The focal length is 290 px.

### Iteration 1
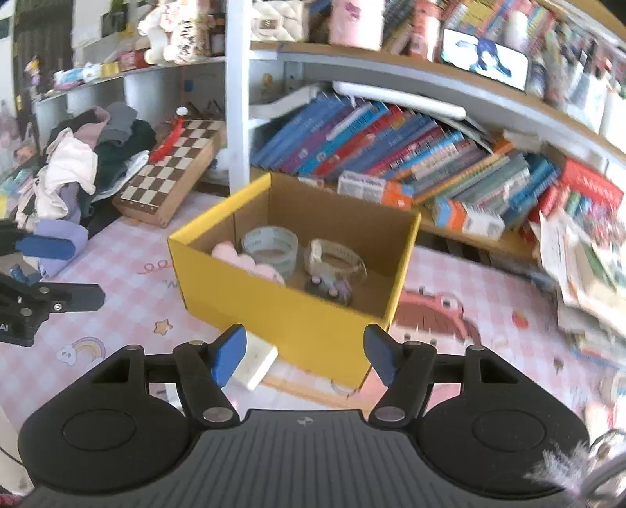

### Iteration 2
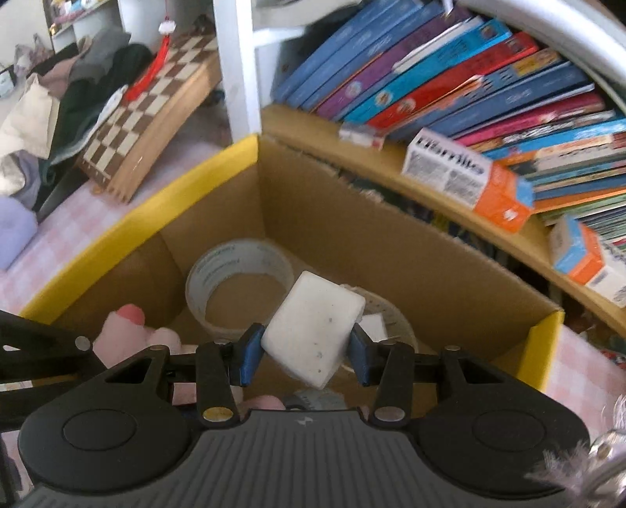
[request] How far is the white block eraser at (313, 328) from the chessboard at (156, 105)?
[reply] Approximately 34.5 cm.
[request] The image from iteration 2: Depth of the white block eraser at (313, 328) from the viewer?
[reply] Approximately 13.0 cm.
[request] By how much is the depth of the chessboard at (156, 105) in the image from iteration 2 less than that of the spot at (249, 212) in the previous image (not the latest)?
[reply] 12.2 cm.
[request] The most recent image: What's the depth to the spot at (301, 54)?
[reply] Approximately 32.9 cm.
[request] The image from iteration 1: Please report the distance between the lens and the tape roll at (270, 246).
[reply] Approximately 46.5 cm.
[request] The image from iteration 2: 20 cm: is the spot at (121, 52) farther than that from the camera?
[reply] Yes.
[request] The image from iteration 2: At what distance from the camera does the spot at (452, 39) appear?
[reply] Approximately 19.5 cm.
